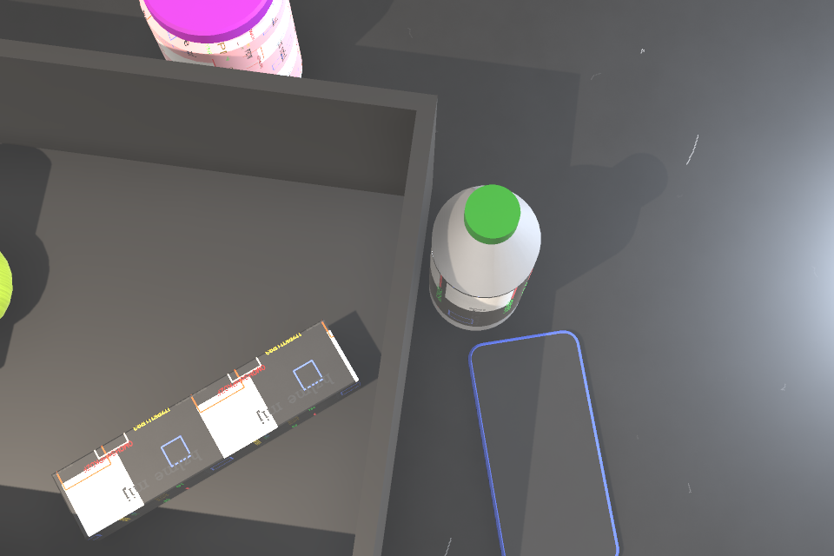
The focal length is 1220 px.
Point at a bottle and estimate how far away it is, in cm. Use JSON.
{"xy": [482, 256], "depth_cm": 67.8}
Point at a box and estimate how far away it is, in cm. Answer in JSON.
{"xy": [206, 432], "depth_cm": 76.3}
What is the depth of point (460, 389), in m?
0.812
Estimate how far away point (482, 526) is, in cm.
79.2
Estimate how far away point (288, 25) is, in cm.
77.0
